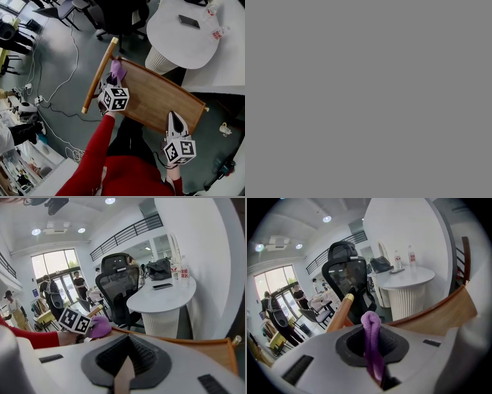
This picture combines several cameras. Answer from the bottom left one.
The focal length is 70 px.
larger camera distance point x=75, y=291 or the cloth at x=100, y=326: Point x=75, y=291
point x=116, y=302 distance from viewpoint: 81.2cm
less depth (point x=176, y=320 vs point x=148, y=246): Point x=176, y=320
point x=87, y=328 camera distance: 24.0cm
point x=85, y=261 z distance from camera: 546.3cm
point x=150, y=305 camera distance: 36.8cm
